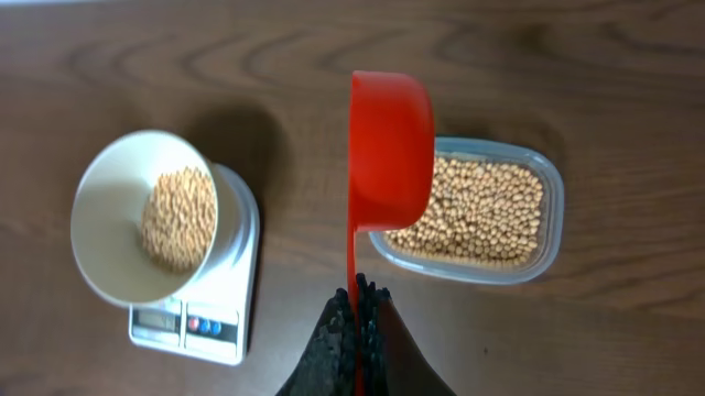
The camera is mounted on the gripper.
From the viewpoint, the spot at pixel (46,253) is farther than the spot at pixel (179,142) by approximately 0.146 meters.
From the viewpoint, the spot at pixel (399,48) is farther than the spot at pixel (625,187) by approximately 0.067 meters.
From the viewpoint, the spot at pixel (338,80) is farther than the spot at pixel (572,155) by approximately 0.065 meters.
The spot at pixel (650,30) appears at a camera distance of 0.357 meters.
